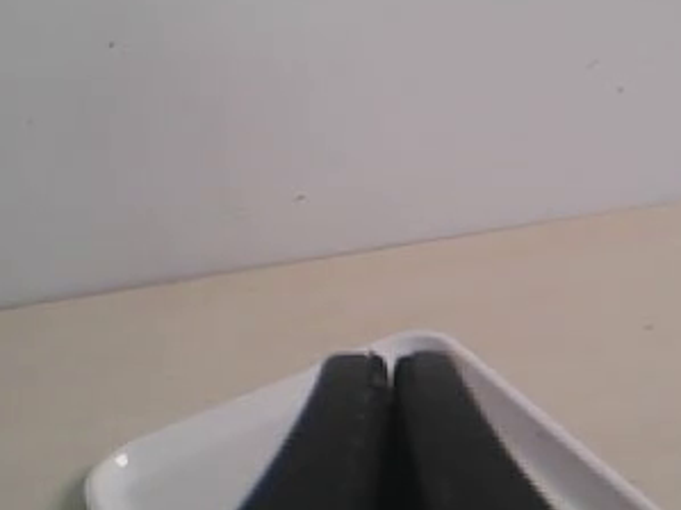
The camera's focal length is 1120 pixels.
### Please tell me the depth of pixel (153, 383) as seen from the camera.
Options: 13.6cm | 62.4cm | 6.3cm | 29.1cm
62.4cm

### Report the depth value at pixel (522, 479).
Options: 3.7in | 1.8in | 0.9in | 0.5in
3.7in

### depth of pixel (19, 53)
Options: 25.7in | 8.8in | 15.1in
25.7in

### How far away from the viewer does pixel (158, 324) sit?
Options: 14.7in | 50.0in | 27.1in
27.1in

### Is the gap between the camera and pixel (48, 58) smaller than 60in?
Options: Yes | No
Yes

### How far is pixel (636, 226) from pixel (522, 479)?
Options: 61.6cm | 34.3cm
61.6cm

